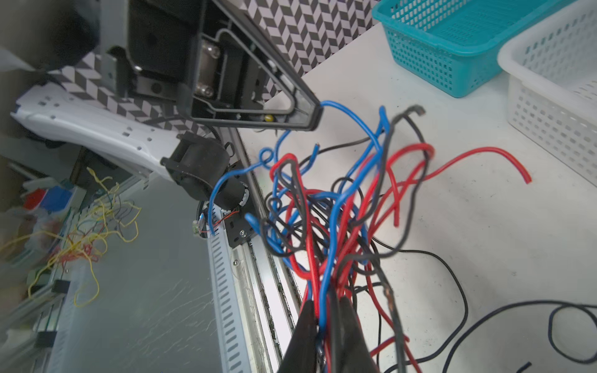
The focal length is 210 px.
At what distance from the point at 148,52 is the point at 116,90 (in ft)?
0.092

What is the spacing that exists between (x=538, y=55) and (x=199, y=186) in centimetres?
51.7

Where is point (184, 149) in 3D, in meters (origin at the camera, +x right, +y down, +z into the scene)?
(-0.198, -0.062, 0.320)

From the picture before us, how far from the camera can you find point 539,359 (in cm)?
19.9

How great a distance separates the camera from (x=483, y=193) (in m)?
0.301

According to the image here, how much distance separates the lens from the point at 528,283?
23.1cm

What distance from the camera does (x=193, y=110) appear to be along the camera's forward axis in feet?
0.446

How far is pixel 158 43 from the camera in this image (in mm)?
116

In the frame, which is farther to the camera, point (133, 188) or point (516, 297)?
point (133, 188)

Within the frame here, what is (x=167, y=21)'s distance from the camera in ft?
0.376

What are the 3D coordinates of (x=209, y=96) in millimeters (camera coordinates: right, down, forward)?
(-69, -60, 138)

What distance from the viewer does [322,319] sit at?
83mm

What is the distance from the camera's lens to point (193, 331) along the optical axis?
344 mm

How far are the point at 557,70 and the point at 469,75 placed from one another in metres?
0.105

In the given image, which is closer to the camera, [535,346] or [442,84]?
[535,346]

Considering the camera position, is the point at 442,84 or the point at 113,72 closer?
the point at 113,72

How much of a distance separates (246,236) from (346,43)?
630 mm
